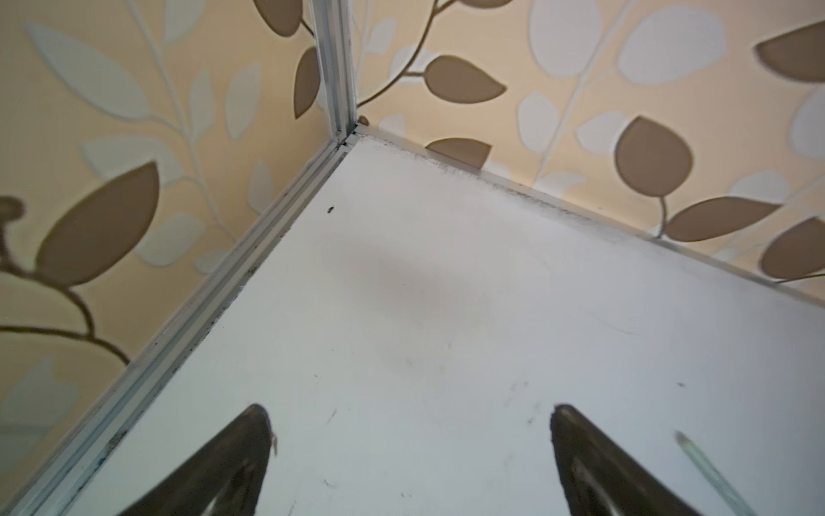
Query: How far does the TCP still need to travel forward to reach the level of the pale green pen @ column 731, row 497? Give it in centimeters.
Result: about 7.2 cm
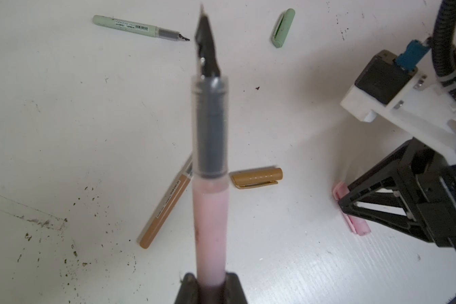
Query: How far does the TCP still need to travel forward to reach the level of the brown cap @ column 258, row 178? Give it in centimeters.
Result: about 15.1 cm
